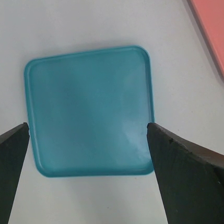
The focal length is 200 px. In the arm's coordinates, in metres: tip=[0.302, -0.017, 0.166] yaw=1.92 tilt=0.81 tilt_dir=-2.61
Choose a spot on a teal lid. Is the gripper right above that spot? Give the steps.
Teal lid: pixel (88, 89)
Going straight down, the gripper lands at: (108, 104)
Error right in the image ~ -0.030 m
Error up in the image ~ 0.020 m
Image right, in the arm's axes = (cos(yaw), sin(yaw)) = (cos(1.92), sin(1.92)) = (-0.342, 0.940)
Image up, in the arm's axes = (-sin(yaw), cos(yaw)) = (-0.940, -0.342)
Move = error right * image right + error up * image up = -0.030 * (-0.342, 0.940) + 0.020 * (-0.940, -0.342) = (-0.009, -0.035) m
New position = tip + move = (0.302, -0.017) + (-0.009, -0.035) = (0.293, -0.052) m
Length of the move = sqrt((-0.009)**2 + (-0.035)**2) = 0.036 m
Lined up (within 0.02 m)? 0.036 >= 0.02, so no
